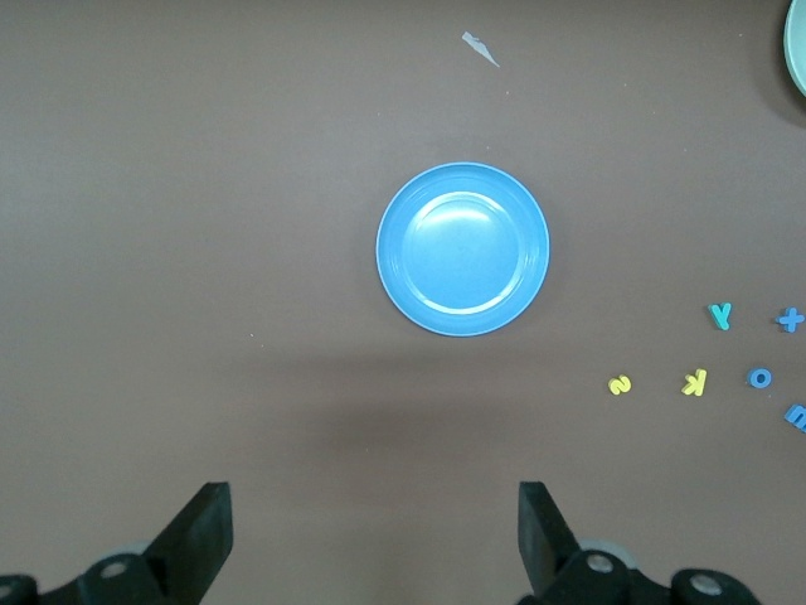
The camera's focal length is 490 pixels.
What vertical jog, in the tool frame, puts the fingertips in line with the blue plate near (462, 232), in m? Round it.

0.11 meters up

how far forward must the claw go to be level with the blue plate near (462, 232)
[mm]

roughly 417 millimeters

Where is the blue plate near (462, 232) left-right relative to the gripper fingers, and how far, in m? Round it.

0.07 meters right

